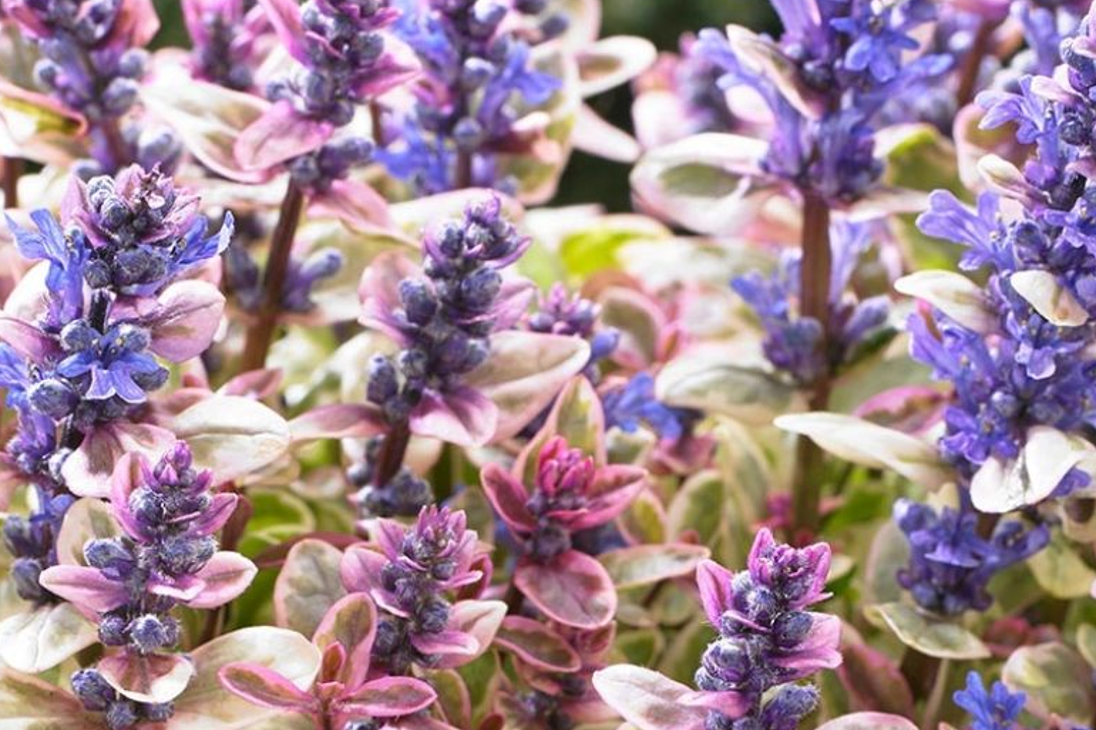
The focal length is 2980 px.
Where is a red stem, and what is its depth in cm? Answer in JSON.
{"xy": [823, 379], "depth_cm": 52.2}
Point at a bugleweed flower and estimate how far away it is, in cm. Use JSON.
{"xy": [1072, 242], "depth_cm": 42.9}
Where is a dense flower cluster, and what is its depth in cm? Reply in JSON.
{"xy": [762, 663], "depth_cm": 40.1}
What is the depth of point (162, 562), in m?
0.41
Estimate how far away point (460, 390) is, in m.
0.46
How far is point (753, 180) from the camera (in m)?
0.51
